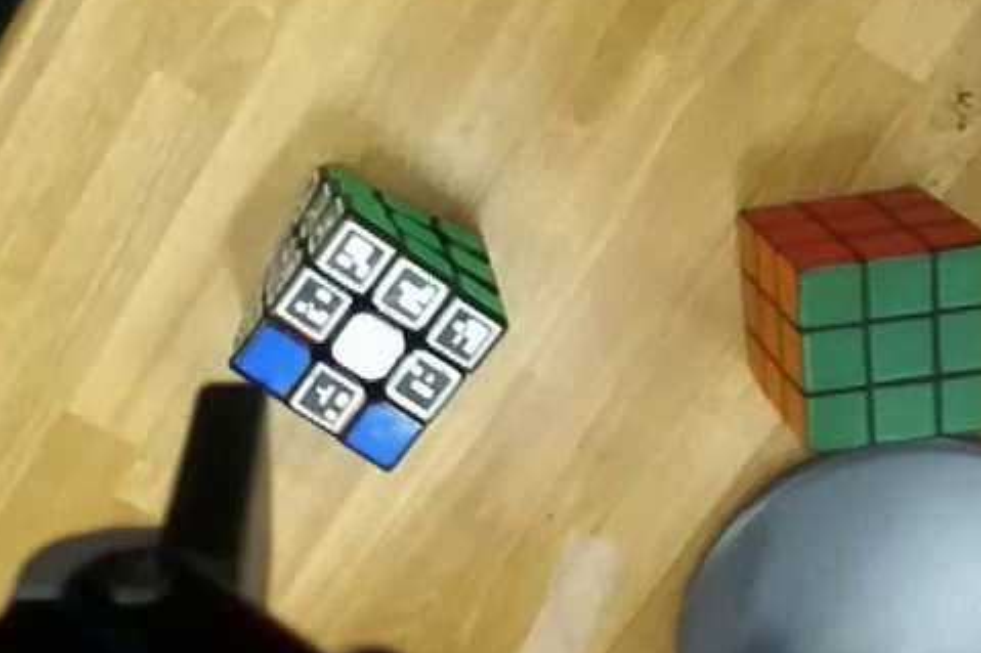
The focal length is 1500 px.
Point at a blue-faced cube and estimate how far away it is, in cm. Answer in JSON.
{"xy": [377, 320], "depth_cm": 38.3}
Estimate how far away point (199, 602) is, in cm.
11.3
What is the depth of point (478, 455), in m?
0.470
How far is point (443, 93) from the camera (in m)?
0.434
